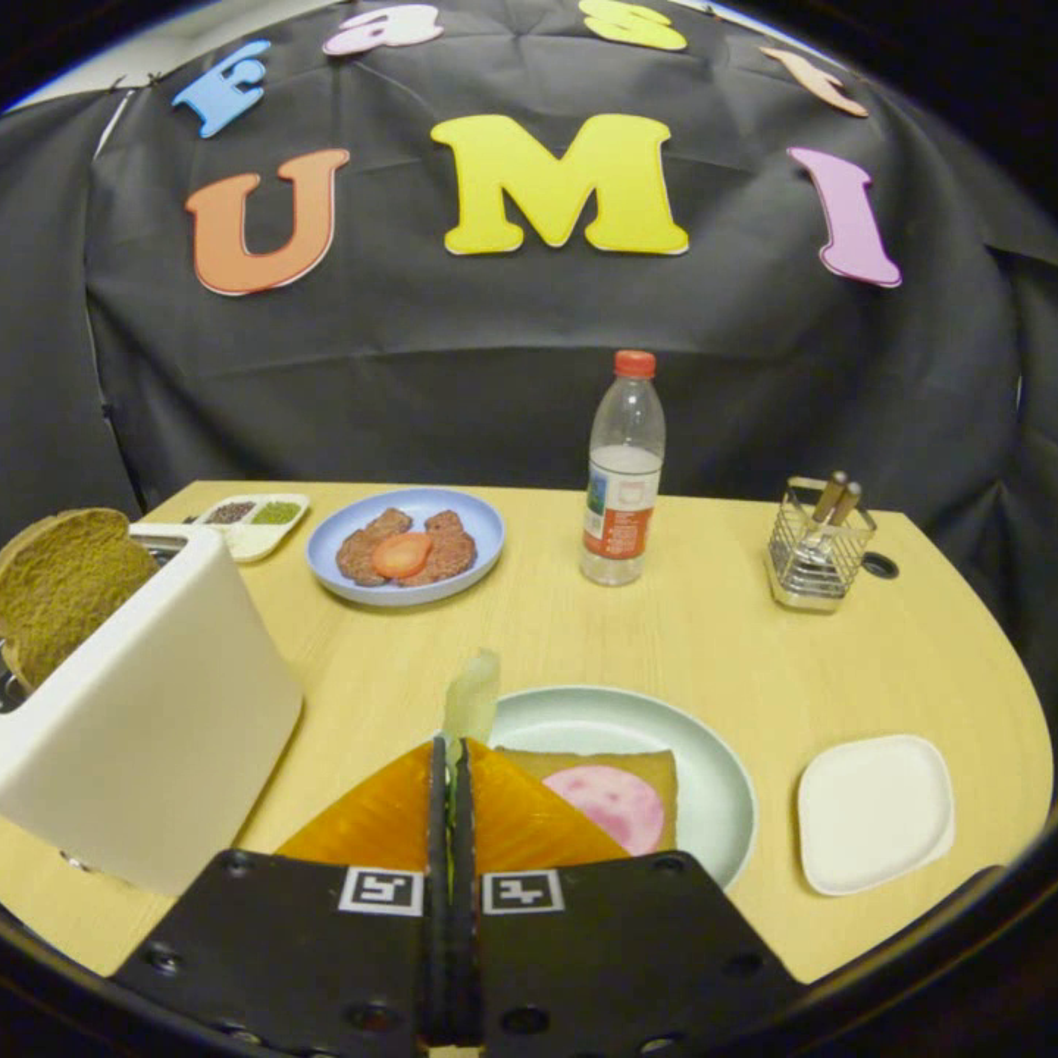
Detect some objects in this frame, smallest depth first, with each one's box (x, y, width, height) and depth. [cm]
1. light green plate: [489, 686, 268, 202]; 19.4 cm
2. pink ham slice: [544, 764, 122, 91]; 20.7 cm
3. brown bread slice: [497, 749, 180, 100]; 22.9 cm
4. metal wire basket: [766, 478, 111, 133]; 36.3 cm
5. plastic bottle: [580, 350, 86, 236]; 36.4 cm
6. tomato slice: [372, 532, 60, 47]; 46.5 cm
7. brown meat patty: [398, 510, 80, 76]; 48.1 cm
8. brown meat patty: [337, 507, 74, 79]; 48.8 cm
9. blue plate: [306, 488, 199, 119]; 53.3 cm

